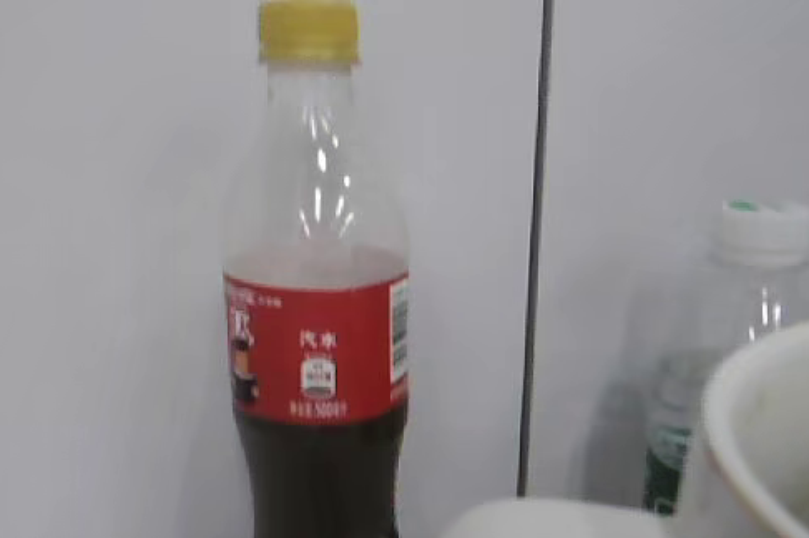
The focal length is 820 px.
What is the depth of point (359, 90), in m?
0.32
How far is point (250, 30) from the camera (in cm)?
30.3
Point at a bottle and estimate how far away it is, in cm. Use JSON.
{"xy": [313, 231], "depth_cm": 25.2}
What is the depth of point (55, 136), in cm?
30.6
